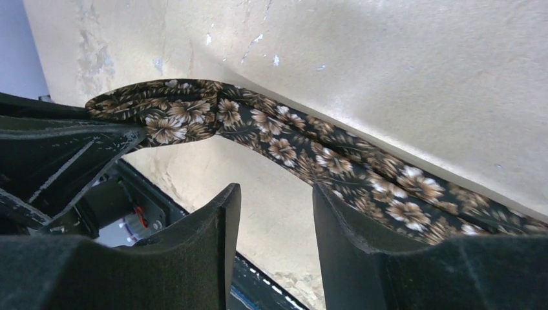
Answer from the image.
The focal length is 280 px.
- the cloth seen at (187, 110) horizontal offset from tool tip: left: 6.8 cm
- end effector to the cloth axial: 8.1 cm
